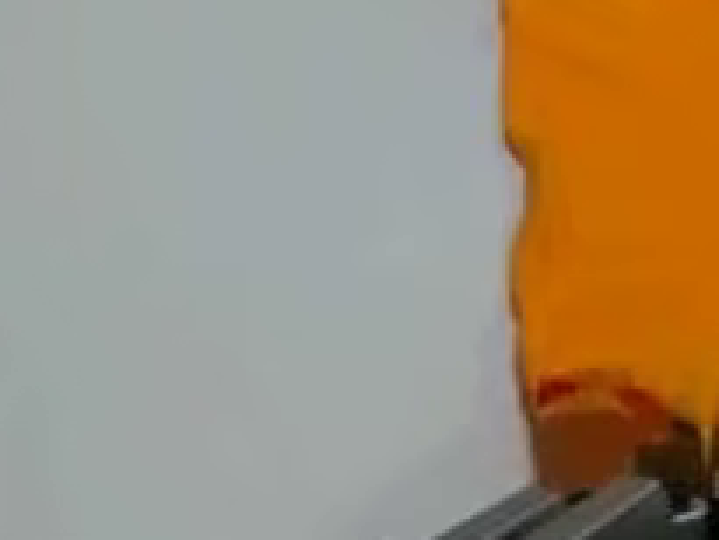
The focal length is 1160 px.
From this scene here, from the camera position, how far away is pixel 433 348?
352 millimetres

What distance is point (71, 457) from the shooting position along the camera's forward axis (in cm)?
31.7

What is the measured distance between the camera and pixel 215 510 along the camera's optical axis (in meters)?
0.305

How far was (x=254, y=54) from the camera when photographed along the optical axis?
0.478 m

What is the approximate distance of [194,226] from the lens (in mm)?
392

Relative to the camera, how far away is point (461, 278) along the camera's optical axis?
37.8 cm

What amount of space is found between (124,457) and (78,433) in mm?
15

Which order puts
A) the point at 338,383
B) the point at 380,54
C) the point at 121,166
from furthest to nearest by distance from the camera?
1. the point at 380,54
2. the point at 121,166
3. the point at 338,383

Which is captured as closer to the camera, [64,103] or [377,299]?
[377,299]

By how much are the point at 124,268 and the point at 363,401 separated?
0.088 meters

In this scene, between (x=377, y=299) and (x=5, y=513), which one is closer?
(x=5, y=513)

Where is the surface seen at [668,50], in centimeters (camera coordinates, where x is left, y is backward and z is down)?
(-13.8, -50.1, -9.8)

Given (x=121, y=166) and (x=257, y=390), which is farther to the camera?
(x=121, y=166)

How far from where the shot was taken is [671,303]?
0.362 meters

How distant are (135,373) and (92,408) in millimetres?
16

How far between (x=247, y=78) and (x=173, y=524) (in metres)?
0.211

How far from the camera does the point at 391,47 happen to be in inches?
19.41

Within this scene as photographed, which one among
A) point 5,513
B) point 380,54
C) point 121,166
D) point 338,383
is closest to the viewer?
point 5,513

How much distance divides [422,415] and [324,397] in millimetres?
28

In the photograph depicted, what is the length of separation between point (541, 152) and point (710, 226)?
6.9 cm

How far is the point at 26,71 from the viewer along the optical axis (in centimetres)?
45.7

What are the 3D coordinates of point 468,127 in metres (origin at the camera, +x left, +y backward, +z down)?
(-0.042, -0.448, -0.055)

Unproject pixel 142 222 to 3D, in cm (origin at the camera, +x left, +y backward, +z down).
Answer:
(6.6, -39.2, -1.6)
